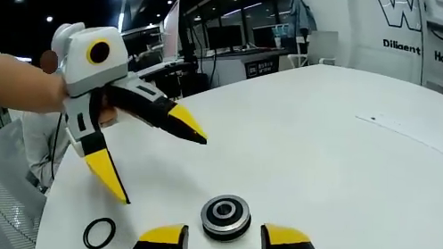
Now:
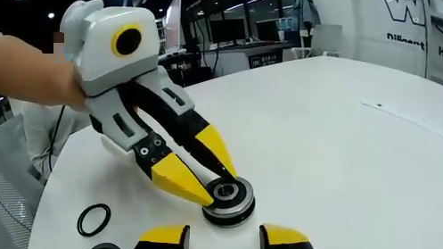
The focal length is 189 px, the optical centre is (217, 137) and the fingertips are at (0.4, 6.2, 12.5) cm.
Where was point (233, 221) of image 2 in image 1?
[230, 237]
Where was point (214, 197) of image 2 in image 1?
[213, 215]
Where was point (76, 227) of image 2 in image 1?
[81, 239]
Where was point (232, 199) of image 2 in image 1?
[229, 217]
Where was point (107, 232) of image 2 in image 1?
[113, 246]
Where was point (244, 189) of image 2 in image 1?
[241, 208]
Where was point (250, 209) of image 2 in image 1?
[247, 226]
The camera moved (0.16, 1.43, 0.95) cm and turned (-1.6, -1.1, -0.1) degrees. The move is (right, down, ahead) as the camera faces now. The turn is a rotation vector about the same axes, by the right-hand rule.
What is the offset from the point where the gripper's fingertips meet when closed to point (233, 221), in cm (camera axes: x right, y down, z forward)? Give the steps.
In image 1: (230, 237)
Lens distortion: too large to triangulate
Depth ≈ 12.7 cm
Right of the camera ≈ 1.1 cm
Down from the camera ≈ 6.1 cm
From the fingertips = (right, down, depth) − fingertips = (1.1, 6.1, 12.7) − (0.4, 6.2, 12.5) = (0.7, -0.1, 0.2) cm
Is that point where the fingertips would close? yes
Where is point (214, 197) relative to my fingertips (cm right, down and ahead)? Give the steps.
In image 1: (213, 215)
Lens distortion: too large to triangulate
Depth ≈ 13.6 cm
Right of the camera ≈ -0.3 cm
Down from the camera ≈ 4.5 cm
From the fingertips = (right, down, depth) − fingertips = (-0.3, 4.5, 13.6) − (0.4, 6.2, 12.5) = (-0.7, -1.7, 1.1) cm
Is that point where the fingertips would close? maybe
